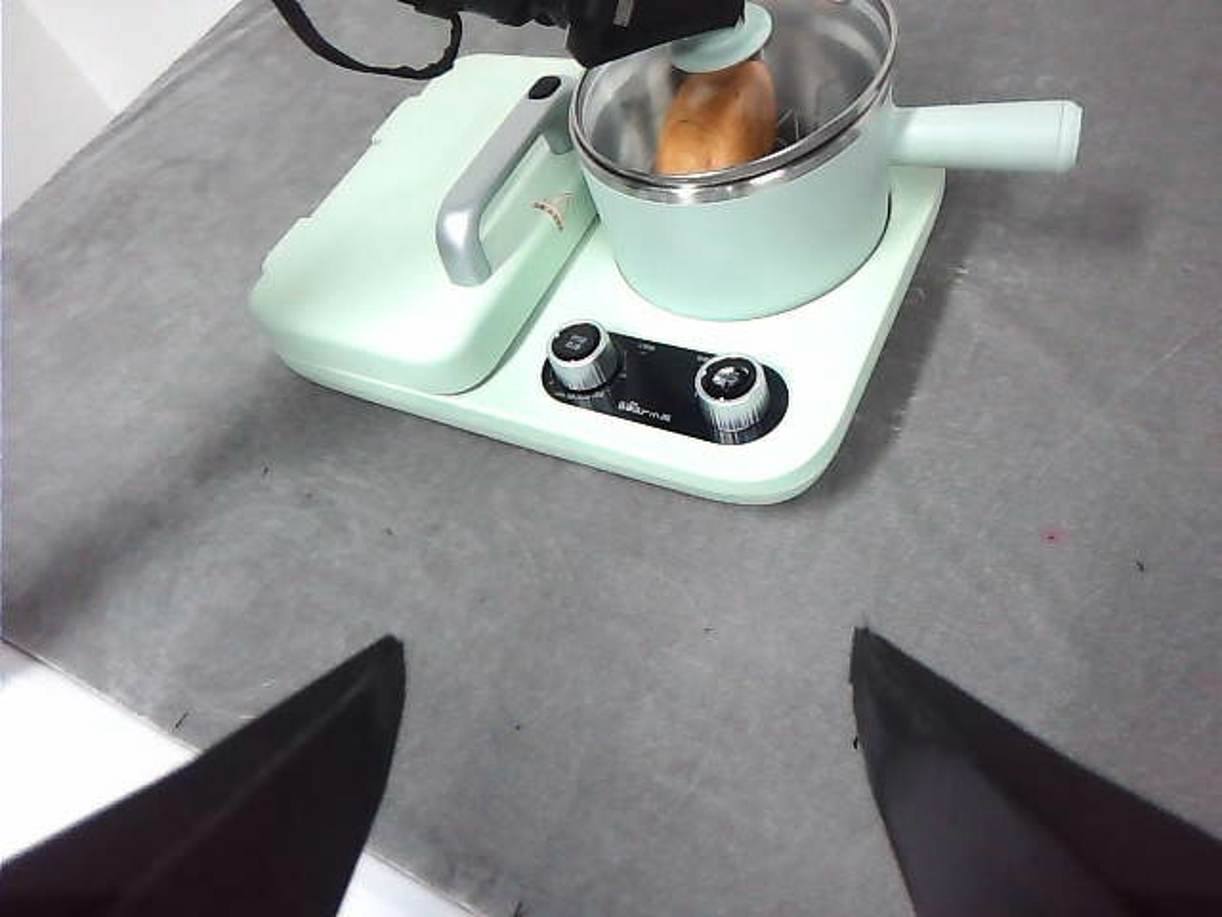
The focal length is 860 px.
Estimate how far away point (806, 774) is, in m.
0.37
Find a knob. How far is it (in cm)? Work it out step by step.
Pixel: (583, 354)
Edge pixels: (568, 325), (598, 387)
Apparent size = √((598 - 568)² + (387 - 325)²) = 69 px
Real size ≈ 3.6 cm
Distance = focal length · real size / apparent size = 860 · 3.6 / 69 = 44.9 cm
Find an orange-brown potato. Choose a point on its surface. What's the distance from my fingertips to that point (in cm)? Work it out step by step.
Where the fingertips would meet: at (633, 662), depth ≈ 12.3 cm
Orange-brown potato: at (718, 125), depth ≈ 41.0 cm
Ahead = object depth - fingertip depth = 41.0 - 12.3 = 28.7 cm
Right of the fingertips ≈ 4.3 cm
Down from the fingertips ≈ -18.7 cm
Distance = √(ahead² + right² + down²) = √(28.7² + 4.3² + (-18.7)²) = 34.5 cm
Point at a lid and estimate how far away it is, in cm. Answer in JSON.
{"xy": [829, 48], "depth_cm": 42.8}
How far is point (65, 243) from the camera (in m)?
0.76
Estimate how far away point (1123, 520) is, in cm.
39.6
